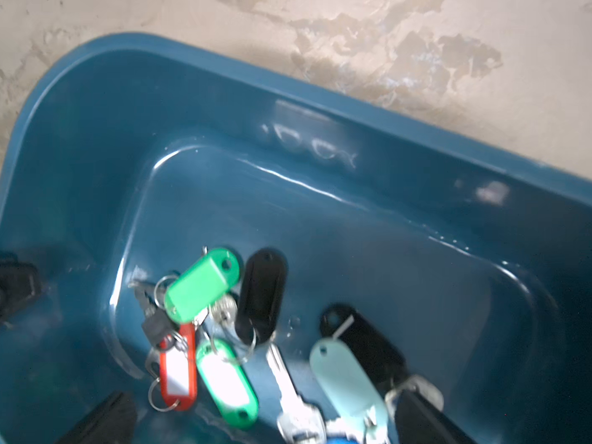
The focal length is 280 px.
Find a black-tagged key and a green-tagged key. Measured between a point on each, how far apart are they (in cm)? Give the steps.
Black-tagged key: at (267, 269), depth ≈ 16.7 cm
Green-tagged key: at (208, 279), depth ≈ 16.7 cm
Difference across the image ≈ 3.5 cm
Depth difference = 16.7 - 16.7 = 0.0 cm
Distance = sqrt(difference across the image^2 + depth difference^2) = sqrt(3.5^2 + 0.0^2) = 3.5 cm
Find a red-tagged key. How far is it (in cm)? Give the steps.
Pixel: (177, 365)
Edges: (160, 366), (196, 366)
Size in the image = 196 - 160 = 36 px
Real size ≈ 2.2 cm
Distance from the camera = focal length * real size / size in the image = 280 * 2.2 / 36 = 17.1 cm
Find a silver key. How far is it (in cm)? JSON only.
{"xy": [300, 423], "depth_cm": 16.0}
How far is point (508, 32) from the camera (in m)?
0.173
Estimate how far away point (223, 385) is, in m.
0.168
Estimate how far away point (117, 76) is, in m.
0.125
